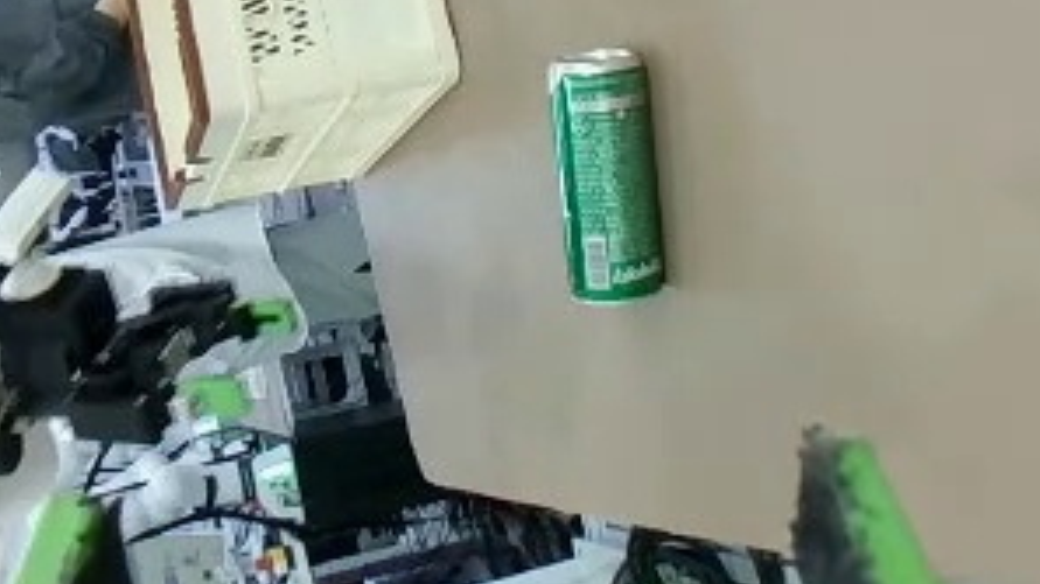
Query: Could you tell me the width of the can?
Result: ~2.0 inches
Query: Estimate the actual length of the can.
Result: ~5.4 inches
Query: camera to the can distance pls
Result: ~26.3 inches
